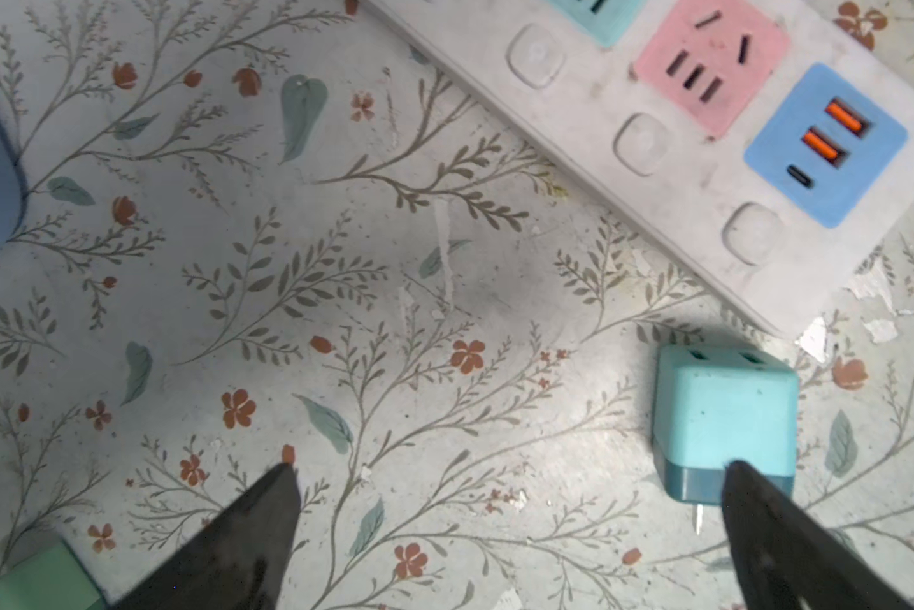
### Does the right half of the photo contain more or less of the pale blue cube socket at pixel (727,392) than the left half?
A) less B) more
B

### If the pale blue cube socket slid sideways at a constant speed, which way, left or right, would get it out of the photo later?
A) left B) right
A

